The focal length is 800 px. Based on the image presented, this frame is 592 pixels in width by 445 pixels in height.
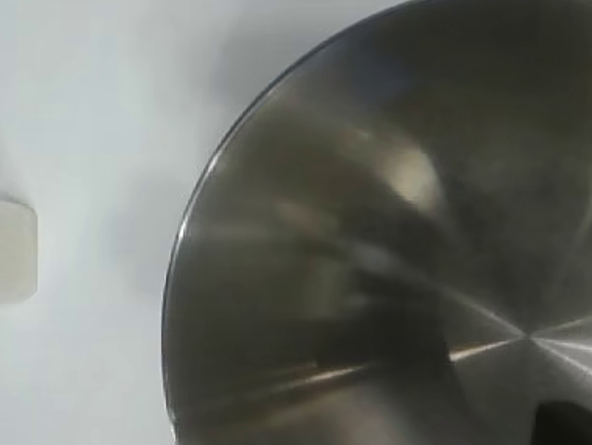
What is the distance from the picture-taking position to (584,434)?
0.359ft

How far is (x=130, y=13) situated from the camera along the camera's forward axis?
1.171ft

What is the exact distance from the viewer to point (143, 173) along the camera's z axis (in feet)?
1.12

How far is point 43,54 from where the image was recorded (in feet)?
1.22
